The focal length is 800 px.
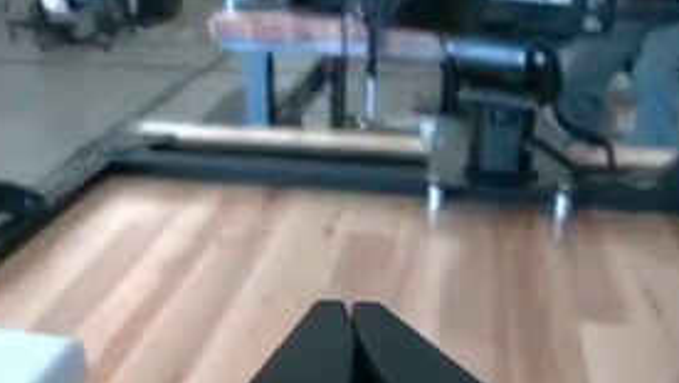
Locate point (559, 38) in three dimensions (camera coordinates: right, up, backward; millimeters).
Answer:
(132, 92, -494)

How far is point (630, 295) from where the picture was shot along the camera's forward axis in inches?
22.20

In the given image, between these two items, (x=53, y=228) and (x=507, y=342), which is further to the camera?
(x=53, y=228)

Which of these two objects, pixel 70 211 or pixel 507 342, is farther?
pixel 70 211

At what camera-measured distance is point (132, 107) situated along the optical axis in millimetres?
4079

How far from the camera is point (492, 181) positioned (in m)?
0.721

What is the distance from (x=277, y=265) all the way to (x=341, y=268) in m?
0.048

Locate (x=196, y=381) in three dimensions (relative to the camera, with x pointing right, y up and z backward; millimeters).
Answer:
(-83, -110, -455)

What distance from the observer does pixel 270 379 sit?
7.9cm

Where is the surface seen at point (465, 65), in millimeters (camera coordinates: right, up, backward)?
(106, 107, -693)

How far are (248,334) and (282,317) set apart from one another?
0.031 meters

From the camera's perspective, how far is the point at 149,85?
174.03 inches

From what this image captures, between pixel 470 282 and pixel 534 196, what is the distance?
16.9cm

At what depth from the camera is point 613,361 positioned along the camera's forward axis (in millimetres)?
482

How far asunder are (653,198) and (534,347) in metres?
0.271

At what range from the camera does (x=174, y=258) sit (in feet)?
2.002

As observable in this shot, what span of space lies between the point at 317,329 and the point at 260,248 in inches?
21.09

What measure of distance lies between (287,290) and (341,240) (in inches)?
3.84

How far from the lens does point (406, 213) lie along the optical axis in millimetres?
698

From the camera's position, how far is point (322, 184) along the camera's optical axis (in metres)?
0.755
